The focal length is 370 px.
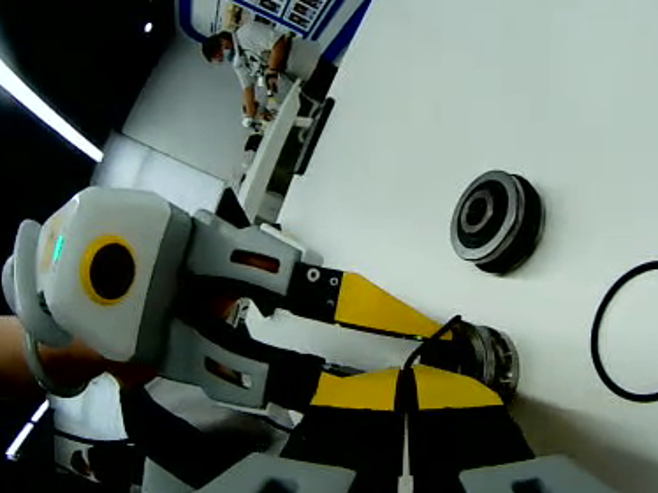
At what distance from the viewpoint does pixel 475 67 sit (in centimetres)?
22.2

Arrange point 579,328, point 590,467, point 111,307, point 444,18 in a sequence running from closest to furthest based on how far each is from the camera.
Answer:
point 590,467, point 579,328, point 111,307, point 444,18

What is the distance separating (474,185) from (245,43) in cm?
255.7

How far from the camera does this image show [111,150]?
13.077 feet

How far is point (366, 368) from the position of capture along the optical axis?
0.231m

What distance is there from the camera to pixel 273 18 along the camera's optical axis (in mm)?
3151

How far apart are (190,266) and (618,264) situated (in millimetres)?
178

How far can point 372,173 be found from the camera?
1.111 feet

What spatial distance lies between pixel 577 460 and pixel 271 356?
0.399 ft

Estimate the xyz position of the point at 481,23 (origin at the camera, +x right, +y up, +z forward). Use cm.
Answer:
(11.4, 17.4, 23.6)

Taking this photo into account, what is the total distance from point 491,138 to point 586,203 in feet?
0.272

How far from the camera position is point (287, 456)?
0.066m

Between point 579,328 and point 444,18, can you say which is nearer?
point 579,328

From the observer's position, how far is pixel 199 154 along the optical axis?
4.198m

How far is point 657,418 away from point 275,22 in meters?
3.908

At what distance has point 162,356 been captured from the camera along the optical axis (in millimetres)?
166

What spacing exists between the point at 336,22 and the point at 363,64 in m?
2.895

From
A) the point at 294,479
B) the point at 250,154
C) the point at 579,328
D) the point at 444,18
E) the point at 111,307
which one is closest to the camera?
the point at 294,479

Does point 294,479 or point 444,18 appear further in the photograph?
point 444,18

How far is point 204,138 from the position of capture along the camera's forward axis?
13.755 ft

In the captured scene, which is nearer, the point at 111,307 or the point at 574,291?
the point at 574,291

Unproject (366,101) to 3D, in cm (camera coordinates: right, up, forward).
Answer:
(4.5, 18.6, 45.2)

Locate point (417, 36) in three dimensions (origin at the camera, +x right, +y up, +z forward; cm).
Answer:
(9.4, 23.8, 36.4)
